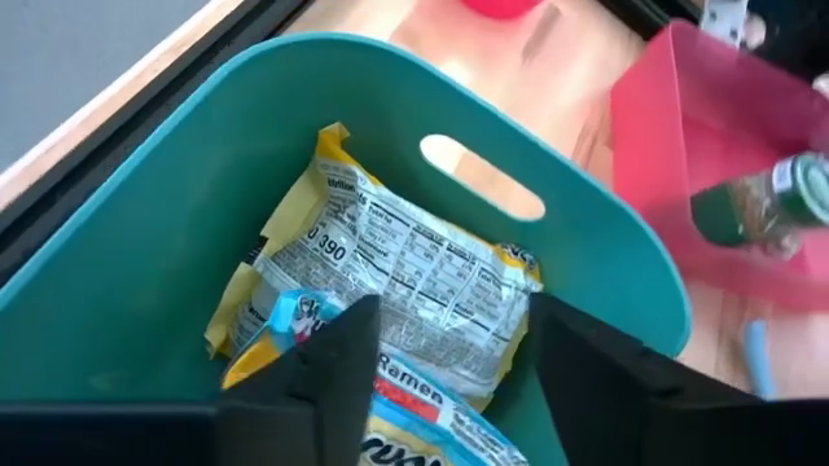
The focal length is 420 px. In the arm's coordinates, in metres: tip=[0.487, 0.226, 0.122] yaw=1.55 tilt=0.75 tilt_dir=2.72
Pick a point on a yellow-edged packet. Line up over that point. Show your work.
Yellow-edged packet: at (403, 285)
Going straight down, the gripper lands at: (389, 333)
Error right in the image ≈ 0.003 m
Error up in the image ≈ 0.018 m
Image right, in the arm's axes = (cos(yaw), sin(yaw)) = (cos(1.55), sin(1.55)) = (0.021, 1.000)
Image up, in the arm's axes = (-sin(yaw), cos(yaw)) = (-1.000, 0.021)
Move = error right * image right + error up * image up = 0.003 * (0.021, 1.000) + 0.018 * (-1.000, 0.021) = (-0.018, 0.003) m
Goal = tip + move = (0.487, 0.226) + (-0.018, 0.003) = (0.469, 0.229) m
Distance to move = sqrt((-0.018)^2 + 0.003^2) = 0.018 m
Lined up already (within 0.02 m)? 0.018 < 0.02, so yes
